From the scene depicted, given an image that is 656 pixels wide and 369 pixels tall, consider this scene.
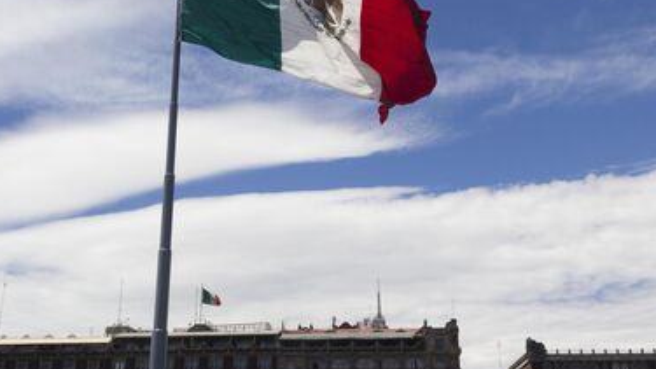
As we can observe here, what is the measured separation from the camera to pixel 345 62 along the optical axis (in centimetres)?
1975

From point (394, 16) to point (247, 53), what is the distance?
3523mm

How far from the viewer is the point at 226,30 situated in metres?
19.0

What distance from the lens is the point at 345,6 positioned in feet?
65.4

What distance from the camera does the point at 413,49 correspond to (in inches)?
791

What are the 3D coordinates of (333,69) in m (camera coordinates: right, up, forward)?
(0.12, 2.52, 19.61)

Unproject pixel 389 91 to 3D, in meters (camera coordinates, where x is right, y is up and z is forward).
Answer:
(1.35, 2.04, 19.81)

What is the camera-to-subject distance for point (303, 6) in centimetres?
1976

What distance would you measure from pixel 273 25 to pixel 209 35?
153 cm

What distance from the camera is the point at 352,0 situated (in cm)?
2004

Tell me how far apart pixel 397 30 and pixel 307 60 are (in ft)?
7.32

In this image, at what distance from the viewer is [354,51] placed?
1984 cm

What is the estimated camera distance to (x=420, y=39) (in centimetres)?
2025

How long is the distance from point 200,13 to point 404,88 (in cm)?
477

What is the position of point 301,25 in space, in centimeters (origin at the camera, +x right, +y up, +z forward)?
(-57, 349, 1964)

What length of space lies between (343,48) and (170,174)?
197 inches

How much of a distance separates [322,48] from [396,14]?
1899mm

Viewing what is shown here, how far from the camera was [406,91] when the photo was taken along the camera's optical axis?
19953 mm
